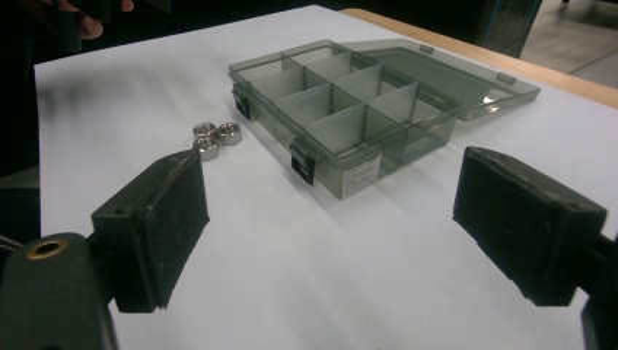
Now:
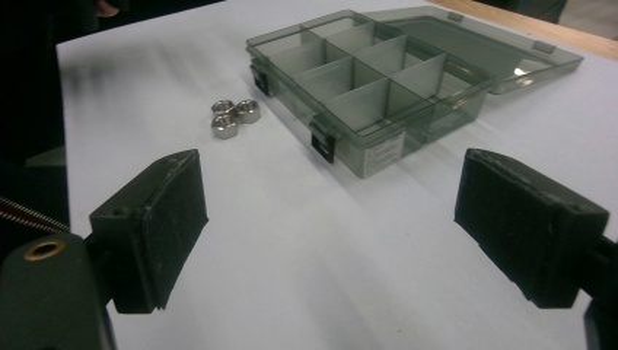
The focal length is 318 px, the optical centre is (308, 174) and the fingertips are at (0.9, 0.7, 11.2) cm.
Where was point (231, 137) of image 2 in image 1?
[212, 159]
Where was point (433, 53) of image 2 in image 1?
[406, 81]
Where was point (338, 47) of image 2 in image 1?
[318, 74]
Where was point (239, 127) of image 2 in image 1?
[221, 149]
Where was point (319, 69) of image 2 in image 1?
[300, 94]
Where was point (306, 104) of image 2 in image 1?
[287, 127]
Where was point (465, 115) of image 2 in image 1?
[437, 140]
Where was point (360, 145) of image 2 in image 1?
[339, 166]
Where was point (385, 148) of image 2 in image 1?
[362, 169]
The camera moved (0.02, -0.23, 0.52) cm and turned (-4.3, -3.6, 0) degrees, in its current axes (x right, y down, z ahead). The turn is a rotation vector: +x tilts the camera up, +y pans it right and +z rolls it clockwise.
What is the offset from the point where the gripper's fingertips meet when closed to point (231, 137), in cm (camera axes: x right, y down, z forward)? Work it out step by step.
In image 1: (212, 159)
Lens distortion: small
Without the rotation = (212, 159) rotated by (4.3, 3.6, 0) degrees = (233, 135)
Shift in x = 233 − 231 = 2 px, too small to triangulate
Depth by eye ≈ 28.1 cm
Right of the camera = (x − centre x) × depth / focal length = (231 − 308) × 28.1 / 318 = -6.8 cm
Down from the camera = (y − centre y) × depth / focal length = (137 − 174) × 28.1 / 318 = -3.3 cm
From the fingertips = (right, down, depth) − fingertips = (-6.8, -3.3, 28.1) − (0.9, 0.7, 11.2) = (-7.7, -4.0, 16.9) cm
Between the fingers? no
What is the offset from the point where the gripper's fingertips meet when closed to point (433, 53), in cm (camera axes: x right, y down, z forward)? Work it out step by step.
In image 1: (406, 81)
Lens distortion: small
Without the rotation = (406, 81) rotated by (4.3, 3.6, 0) degrees = (431, 52)
Shift in x = 431 − 433 = -2 px, too small to triangulate
Depth by eye ≈ 28.1 cm
Right of the camera = (x − centre x) × depth / focal length = (433 − 308) × 28.1 / 318 = 11.0 cm
Down from the camera = (y − centre y) × depth / focal length = (53 − 174) × 28.1 / 318 = -10.7 cm
From the fingertips = (right, down, depth) − fingertips = (11.0, -10.7, 28.1) − (0.9, 0.7, 11.2) = (10.1, -11.4, 16.9) cm
Between the fingers? no
